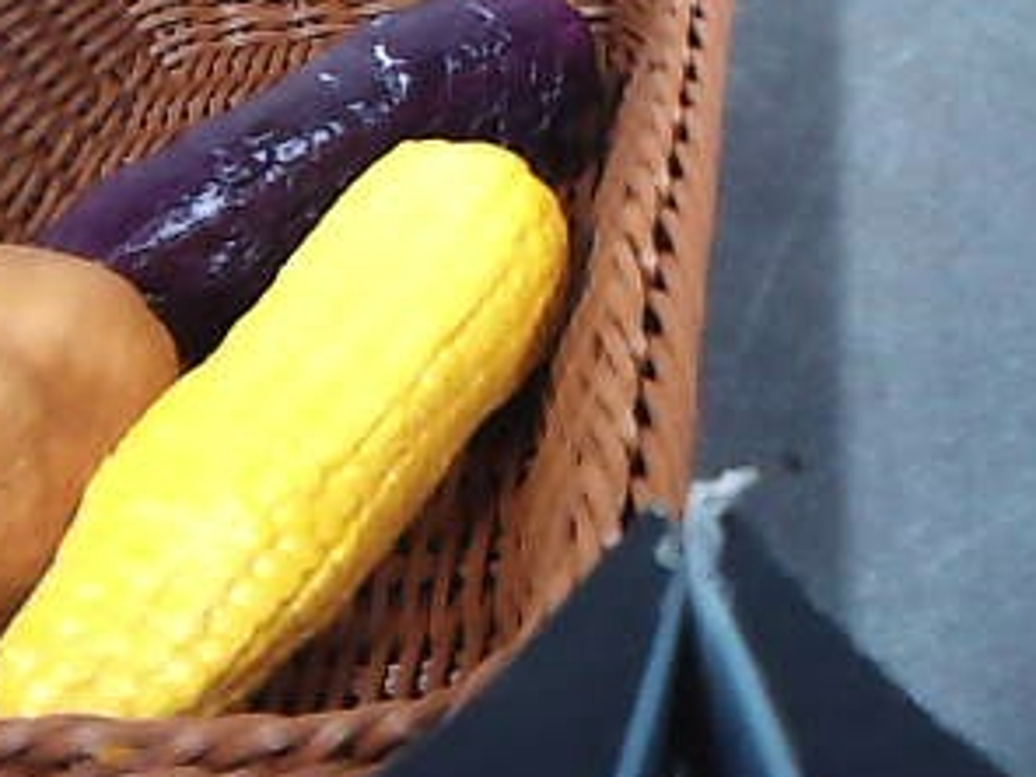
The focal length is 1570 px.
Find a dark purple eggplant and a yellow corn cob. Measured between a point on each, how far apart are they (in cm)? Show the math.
Dark purple eggplant: pixel (481, 64), depth ≈ 33.0 cm
Yellow corn cob: pixel (253, 495), depth ≈ 23.1 cm
Gap in the image plane ≈ 7.6 cm
Depth gap = 33.0 - 23.1 = 9.9 cm
Distance = sqrt(gap in the image plane^2 + depth gap^2) = sqrt(7.6^2 + 9.9^2) = 12.5 cm
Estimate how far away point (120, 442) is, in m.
0.246
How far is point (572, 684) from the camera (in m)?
0.095
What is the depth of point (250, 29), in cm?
42.2
